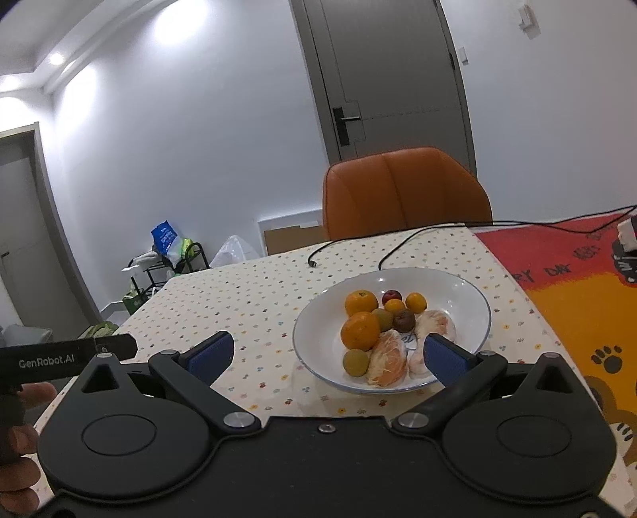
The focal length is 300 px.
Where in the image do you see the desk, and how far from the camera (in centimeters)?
(254, 302), 47.2 centimeters

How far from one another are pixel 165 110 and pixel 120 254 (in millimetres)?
1268

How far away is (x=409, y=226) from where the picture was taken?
78.2 cm

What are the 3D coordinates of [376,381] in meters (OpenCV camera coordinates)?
(0.044, 0.105, 0.248)

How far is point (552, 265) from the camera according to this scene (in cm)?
36.8

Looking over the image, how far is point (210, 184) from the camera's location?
5.935 feet

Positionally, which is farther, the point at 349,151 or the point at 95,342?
the point at 349,151

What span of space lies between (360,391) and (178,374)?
0.177 meters

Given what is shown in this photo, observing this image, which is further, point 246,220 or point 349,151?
point 246,220

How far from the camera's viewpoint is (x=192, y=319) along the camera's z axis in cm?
46.2

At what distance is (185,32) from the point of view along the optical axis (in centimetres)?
137.1

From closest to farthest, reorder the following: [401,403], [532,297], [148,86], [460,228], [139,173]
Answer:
[401,403] < [532,297] < [460,228] < [148,86] < [139,173]

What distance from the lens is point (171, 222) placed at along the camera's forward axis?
6.373ft

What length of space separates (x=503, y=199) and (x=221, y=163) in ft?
5.533

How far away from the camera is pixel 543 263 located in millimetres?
379

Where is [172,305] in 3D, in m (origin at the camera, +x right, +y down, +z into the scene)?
(-0.309, 0.084, 0.533)

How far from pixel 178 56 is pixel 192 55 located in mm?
117

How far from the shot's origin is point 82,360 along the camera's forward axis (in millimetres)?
128

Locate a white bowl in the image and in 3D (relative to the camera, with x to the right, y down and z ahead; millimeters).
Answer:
(473, 295), at (161, 34, 299)
